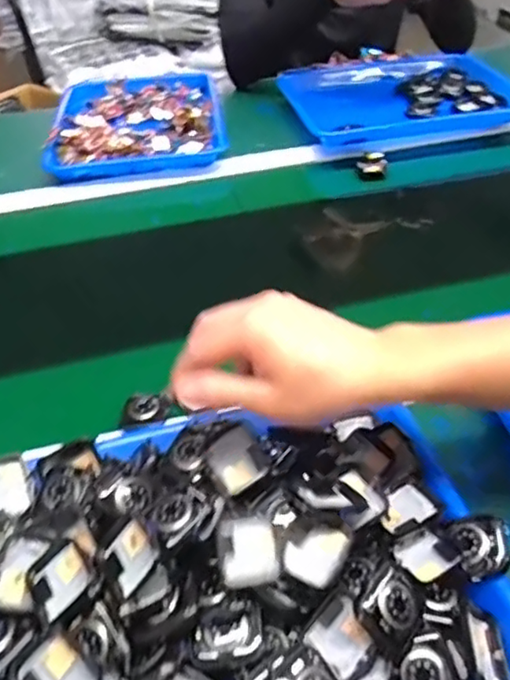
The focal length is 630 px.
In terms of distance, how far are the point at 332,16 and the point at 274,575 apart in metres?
1.007

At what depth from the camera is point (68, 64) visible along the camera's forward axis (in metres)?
1.409

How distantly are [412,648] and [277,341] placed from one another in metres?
0.188

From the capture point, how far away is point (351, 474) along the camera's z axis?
41.6 cm

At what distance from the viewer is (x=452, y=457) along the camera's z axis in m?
0.485

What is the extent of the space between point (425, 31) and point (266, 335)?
3.138ft

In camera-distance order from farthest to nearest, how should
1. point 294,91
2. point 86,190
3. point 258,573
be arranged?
point 294,91
point 86,190
point 258,573

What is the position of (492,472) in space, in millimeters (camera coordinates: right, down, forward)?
(177, 98, 474)

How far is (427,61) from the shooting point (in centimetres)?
98.6

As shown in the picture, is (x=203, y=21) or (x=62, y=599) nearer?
(x=62, y=599)

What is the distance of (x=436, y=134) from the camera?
847 mm

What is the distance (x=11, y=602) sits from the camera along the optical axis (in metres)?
0.372

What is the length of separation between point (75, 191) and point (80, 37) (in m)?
0.898

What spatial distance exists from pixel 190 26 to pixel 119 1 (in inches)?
7.83

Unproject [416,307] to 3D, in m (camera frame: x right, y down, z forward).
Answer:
(0.168, -0.035, 0.654)

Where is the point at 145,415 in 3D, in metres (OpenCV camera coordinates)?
(-0.088, 0.060, 0.510)

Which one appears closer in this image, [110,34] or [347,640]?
[347,640]

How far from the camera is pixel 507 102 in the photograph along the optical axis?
89.1cm

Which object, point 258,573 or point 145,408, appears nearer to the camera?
point 258,573

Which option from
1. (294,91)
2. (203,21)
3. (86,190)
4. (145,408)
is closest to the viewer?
(145,408)

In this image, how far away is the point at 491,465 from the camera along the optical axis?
474 millimetres

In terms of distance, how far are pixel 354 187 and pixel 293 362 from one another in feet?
1.656

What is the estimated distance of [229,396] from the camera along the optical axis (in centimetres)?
37.4
